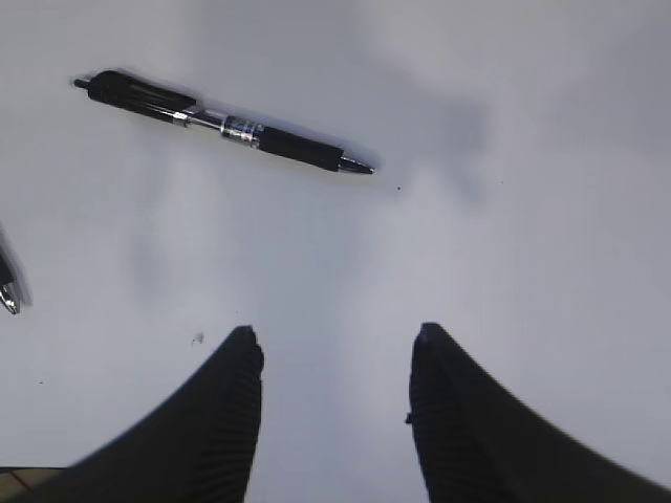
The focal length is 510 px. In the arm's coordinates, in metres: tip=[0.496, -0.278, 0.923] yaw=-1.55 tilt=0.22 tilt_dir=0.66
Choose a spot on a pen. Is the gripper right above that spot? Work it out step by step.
Pen: at (120, 89)
Where the gripper would land: (363, 218)
Gap right in the picture ≈ -0.115 m
Gap up in the picture ≈ 0.059 m
Picture right, in the arm's axes = (cos(yaw), sin(yaw)) = (cos(-1.55), sin(-1.55)) = (0.021, -1.000)
Picture up, in the arm's axes = (-sin(yaw), cos(yaw)) = (1.000, 0.021)
Move = gap right × picture right + gap up × picture up = -0.115 × (0.021, -1.000) + 0.059 × (1.000, 0.021) = (0.057, 0.116) m
Goal = tip + move = (0.496, -0.278) + (0.057, 0.116) = (0.553, -0.162) m
Distance to move = √(0.057² + 0.116²) = 0.129 m
Lined up (within 0.02 m)? 0.129 ≥ 0.02, so no
